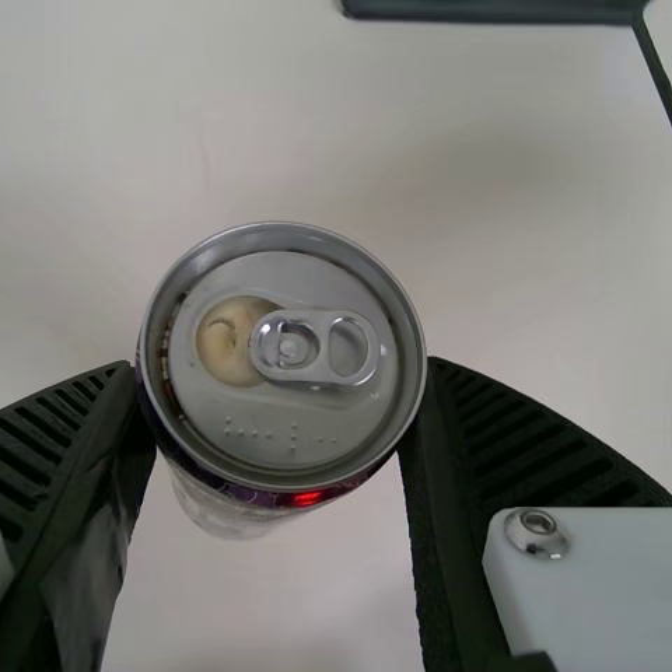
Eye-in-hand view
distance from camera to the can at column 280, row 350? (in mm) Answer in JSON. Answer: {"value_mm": 106}
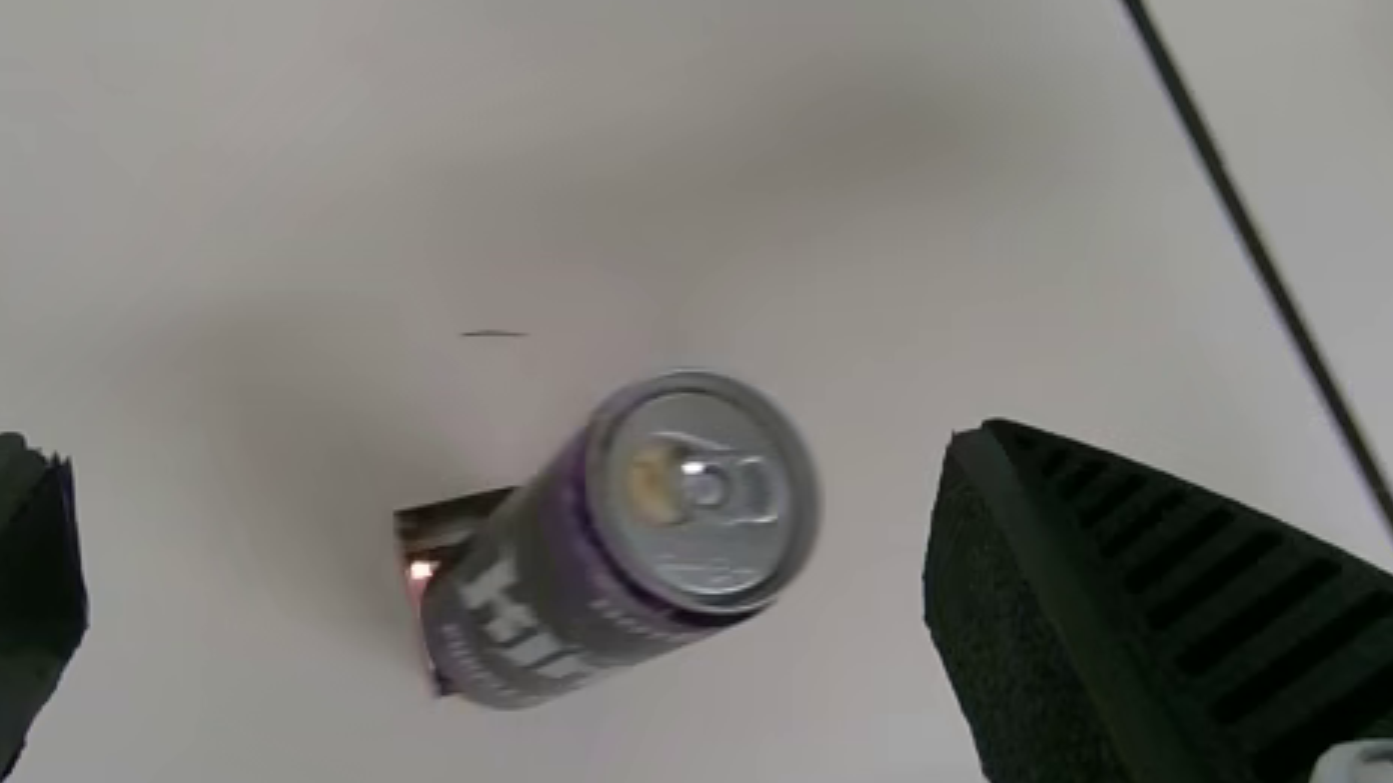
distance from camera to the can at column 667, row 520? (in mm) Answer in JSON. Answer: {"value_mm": 248}
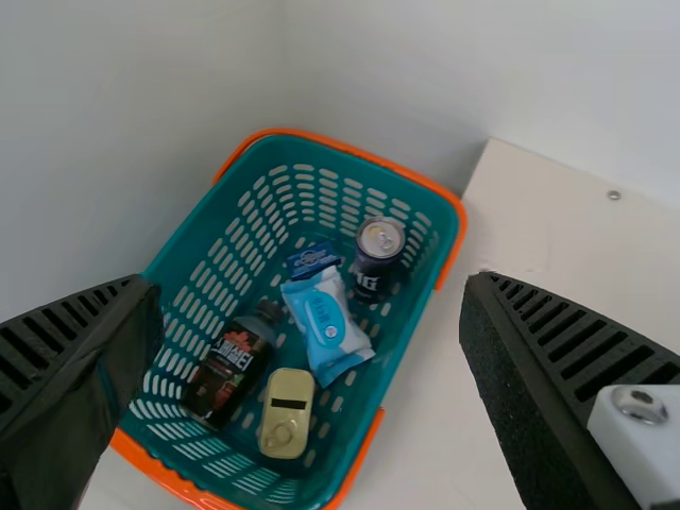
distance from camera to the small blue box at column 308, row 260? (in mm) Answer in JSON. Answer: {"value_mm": 605}
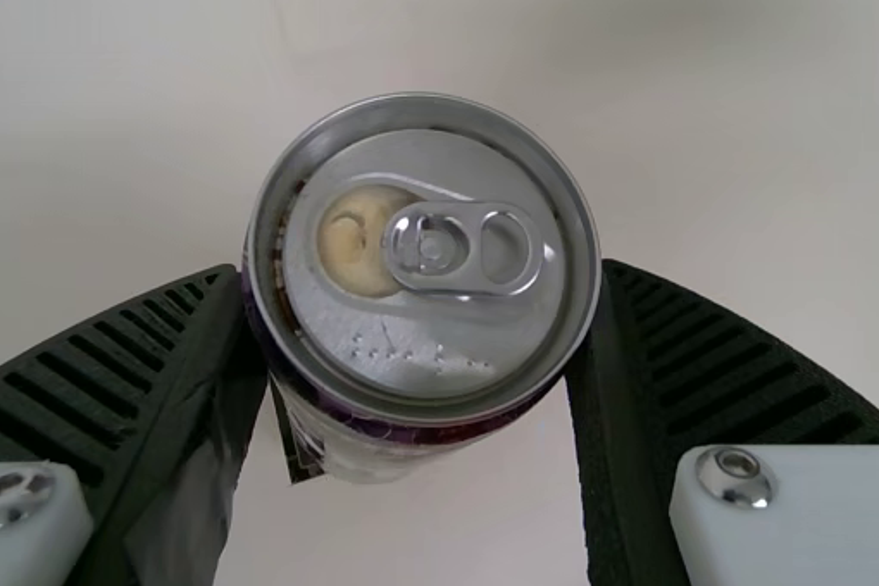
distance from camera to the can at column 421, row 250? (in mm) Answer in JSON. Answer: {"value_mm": 108}
